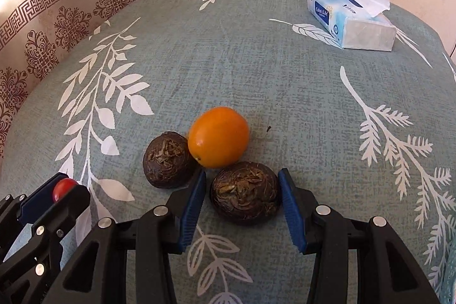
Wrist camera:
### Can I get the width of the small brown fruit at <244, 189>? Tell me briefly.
The small brown fruit at <244, 189> measures 3.9 cm across.

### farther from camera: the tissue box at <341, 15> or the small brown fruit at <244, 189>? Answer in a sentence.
Comparing the small brown fruit at <244, 189> and the tissue box at <341, 15>, the more distant object is the tissue box.

